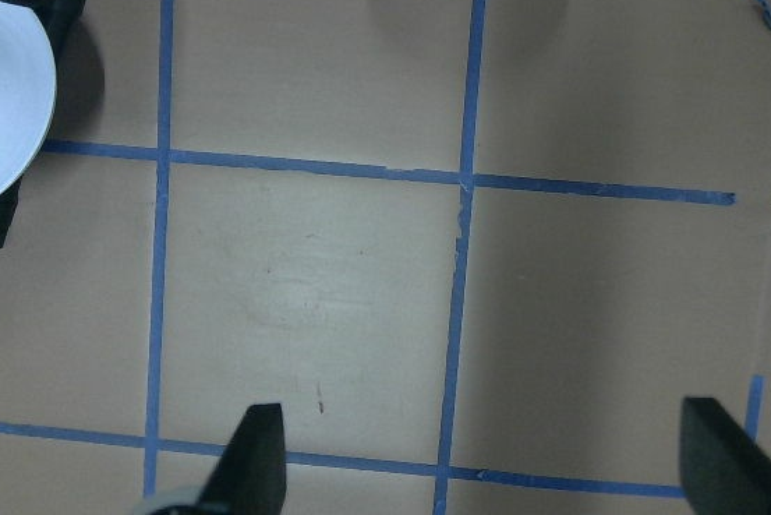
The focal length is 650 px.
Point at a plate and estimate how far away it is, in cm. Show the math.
Location: (16, 62)
Edges: (16, 6), (16, 179)
Size in the image = 179 - 6 = 173 px
Real size: about 12.9 cm
Distance from the camera = focal length * real size / size in the image = 650 * 12.9 / 173 = 48.5 cm
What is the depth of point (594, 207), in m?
0.504
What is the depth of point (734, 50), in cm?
48.8
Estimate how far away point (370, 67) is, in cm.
50.1
